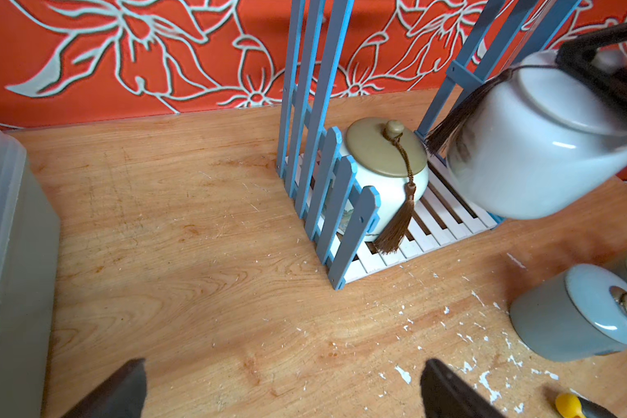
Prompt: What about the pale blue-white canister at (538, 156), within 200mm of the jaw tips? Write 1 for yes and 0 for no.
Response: 0

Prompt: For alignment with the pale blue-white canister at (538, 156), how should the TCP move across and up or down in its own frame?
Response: 224mm right, then 22mm up

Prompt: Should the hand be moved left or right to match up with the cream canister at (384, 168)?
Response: Right

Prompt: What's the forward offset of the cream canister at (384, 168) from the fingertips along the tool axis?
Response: About 222mm

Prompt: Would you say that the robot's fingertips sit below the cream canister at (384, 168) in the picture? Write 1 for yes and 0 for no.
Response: 1

